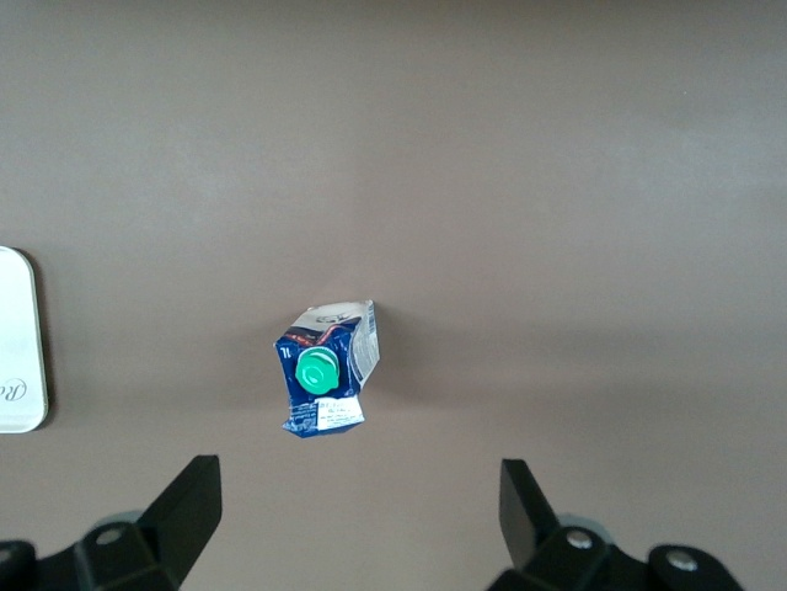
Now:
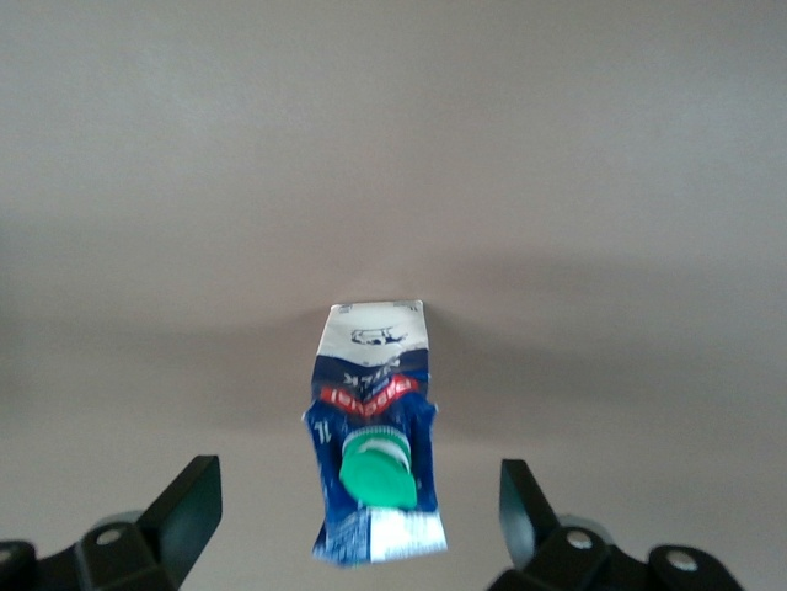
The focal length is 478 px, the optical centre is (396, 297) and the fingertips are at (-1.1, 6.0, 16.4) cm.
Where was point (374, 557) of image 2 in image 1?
[320, 427]
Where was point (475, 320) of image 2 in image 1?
[413, 312]
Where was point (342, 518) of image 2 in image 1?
[299, 403]
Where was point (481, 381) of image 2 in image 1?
[420, 357]
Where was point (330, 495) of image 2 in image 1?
[290, 388]
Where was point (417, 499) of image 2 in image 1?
[339, 384]
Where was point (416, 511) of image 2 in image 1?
[341, 396]
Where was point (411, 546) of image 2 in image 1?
[342, 420]
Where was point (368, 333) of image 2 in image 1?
[328, 317]
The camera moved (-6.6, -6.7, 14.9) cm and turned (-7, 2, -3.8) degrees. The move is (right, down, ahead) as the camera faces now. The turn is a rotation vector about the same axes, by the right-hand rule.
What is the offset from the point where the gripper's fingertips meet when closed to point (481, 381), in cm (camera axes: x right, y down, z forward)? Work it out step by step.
Same point in image 1: (420, 357)
Lens distortion: small
With the camera's turn undone = (420, 357) rotated by (7, -2, 3.8) degrees = (401, 299)
Shift in y = 299 − 381 = -82 px
Pixels from centre = 299 − 297 = 2 px
Depth = (focal length × move down − pixels from centre × move ahead) ÷ shift = (478 × (-6.7) − 2 × 14.9) ÷ (-82) = (-3202.6 − 29.8) ÷ (-82) = -3232.4 ÷ (-82) = 39.4 cm
Right of the camera = (x − centre x) × depth ÷ focal length = (481 − 396) × 39.4 ÷ 478 = 7.0 cm
Down from the camera = (y − centre y) × depth ÷ focal length = (381 − 297) × 39.4 ÷ 478 = 6.9 cm
From the fingertips = (right, down, depth) − fingertips = (7.0, 6.9, 39.4) − (-1.1, 6.0, 16.4) = (8.1, 0.9, 23.0) cm
Between the fingers? no
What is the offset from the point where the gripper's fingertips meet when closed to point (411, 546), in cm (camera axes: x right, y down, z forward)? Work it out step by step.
Same point in image 1: (342, 420)
Lens distortion: small
With the camera's turn undone = (342, 420) rotated by (7, -2, 3.8) degrees = (320, 356)
Shift in y = 356 − 546 = -190 px
Pixels from centre = 356 − 297 = 59 px
Depth = (focal length × move down − pixels from centre × move ahead) ÷ shift = (478 × (-6.7) − 59 × 14.9) ÷ (-190) = (-3202.6 − 879.1) ÷ (-190) = -4081.7 ÷ (-190) = 21.5 cm
Right of the camera = (x − centre x) × depth ÷ focal length = (411 − 396) × 21.5 ÷ 478 = 0.7 cm
Down from the camera = (y − centre y) × depth ÷ focal length = (546 − 297) × 21.5 ÷ 478 = 11.2 cm
From the fingertips = (right, down, depth) − fingertips = (0.7, 11.2, 21.5) − (-1.1, 6.0, 16.4) = (1.8, 5.2, 5.1) cm
Between the fingers? no
